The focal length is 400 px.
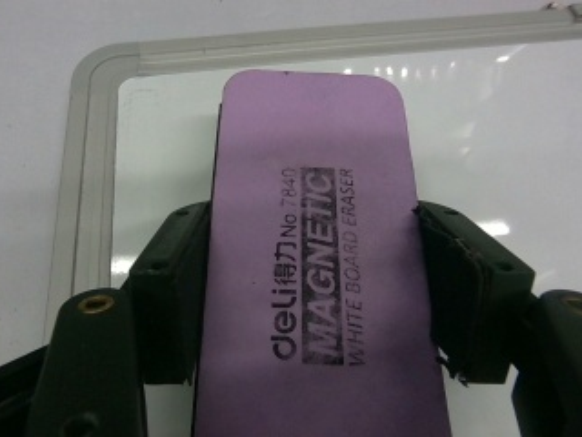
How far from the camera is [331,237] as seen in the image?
8.5cm

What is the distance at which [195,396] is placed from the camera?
0.236ft

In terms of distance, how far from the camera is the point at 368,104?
0.101 meters

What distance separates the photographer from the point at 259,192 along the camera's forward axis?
0.290 feet

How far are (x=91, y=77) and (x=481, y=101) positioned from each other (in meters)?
0.150

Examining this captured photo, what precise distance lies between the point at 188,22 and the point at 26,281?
0.130 metres

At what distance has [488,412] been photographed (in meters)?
0.106

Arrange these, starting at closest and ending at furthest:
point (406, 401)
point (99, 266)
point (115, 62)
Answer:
point (406, 401), point (99, 266), point (115, 62)

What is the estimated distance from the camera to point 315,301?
0.080 meters

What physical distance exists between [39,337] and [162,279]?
8.2cm

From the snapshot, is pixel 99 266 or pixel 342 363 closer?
pixel 342 363

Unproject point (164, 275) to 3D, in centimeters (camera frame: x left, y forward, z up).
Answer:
(2.0, 6.3, -0.9)

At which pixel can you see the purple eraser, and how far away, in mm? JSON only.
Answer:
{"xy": [317, 254], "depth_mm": 83}

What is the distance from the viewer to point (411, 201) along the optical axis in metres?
0.091

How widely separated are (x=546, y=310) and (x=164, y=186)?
4.35 inches

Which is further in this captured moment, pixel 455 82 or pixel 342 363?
pixel 455 82

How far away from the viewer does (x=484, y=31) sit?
0.169 meters

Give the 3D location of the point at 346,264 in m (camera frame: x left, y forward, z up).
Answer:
(-0.011, 0.083, -0.010)
